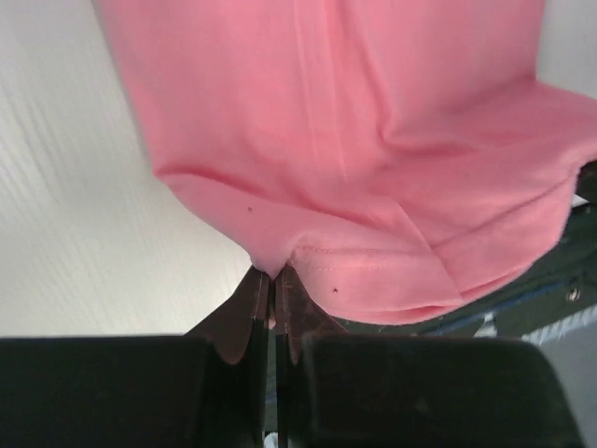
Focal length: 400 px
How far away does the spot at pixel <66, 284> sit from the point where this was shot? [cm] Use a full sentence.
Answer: From the viewpoint of this photo, the spot at pixel <66, 284> is 19.0 cm away.
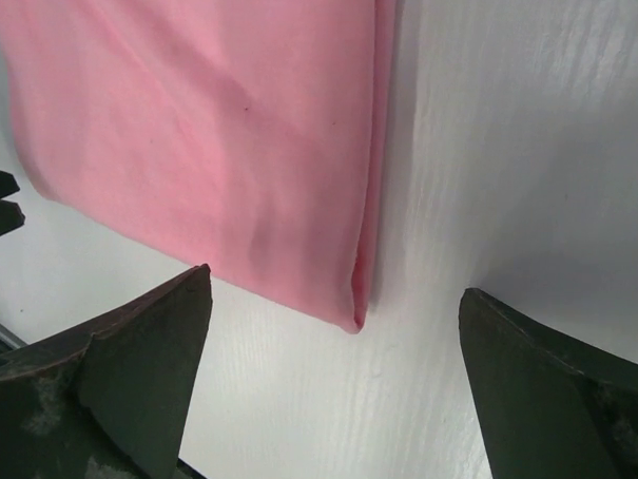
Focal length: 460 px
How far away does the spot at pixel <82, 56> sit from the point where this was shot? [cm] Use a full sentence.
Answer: From the viewpoint of this photo, the spot at pixel <82, 56> is 21.3 cm away.
